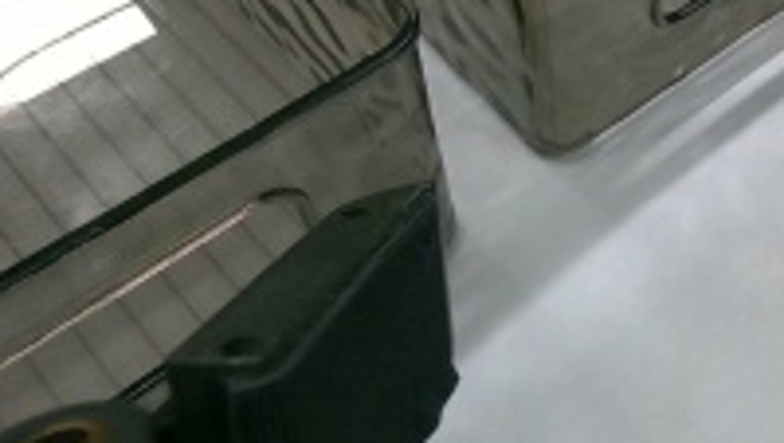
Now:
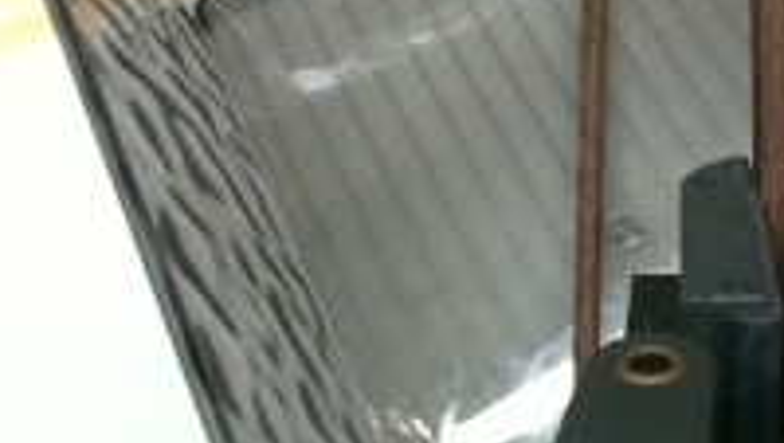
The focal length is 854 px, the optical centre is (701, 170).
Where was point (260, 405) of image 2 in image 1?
out of view
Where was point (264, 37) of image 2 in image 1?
out of view
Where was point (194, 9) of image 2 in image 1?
out of view
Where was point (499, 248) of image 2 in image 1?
out of view
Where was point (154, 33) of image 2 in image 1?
out of view
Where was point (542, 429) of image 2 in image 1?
out of view
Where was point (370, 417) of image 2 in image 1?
out of view
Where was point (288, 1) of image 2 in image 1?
out of view
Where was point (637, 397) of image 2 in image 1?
on the gripper
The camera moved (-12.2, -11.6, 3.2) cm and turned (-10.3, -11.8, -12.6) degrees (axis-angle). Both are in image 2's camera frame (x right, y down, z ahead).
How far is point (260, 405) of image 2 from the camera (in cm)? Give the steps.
In image 1: out of view, so can't triangulate
Depth: about 14.5 cm
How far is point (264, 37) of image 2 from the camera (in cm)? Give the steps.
In image 1: out of view, so can't triangulate
Depth: about 23.6 cm
